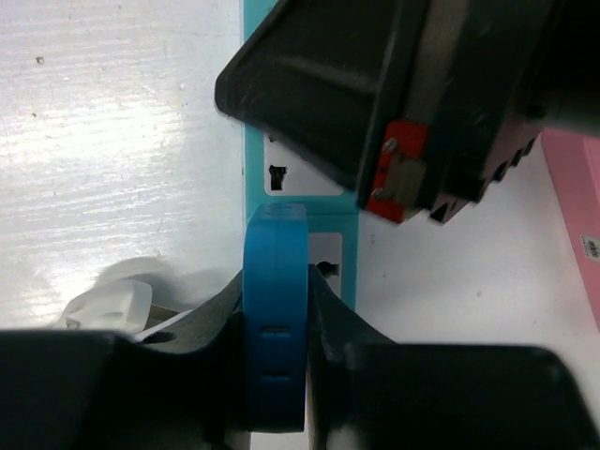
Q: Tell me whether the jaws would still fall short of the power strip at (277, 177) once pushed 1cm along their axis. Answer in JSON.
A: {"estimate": true}
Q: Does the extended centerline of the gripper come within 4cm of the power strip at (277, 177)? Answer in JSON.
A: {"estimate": true}
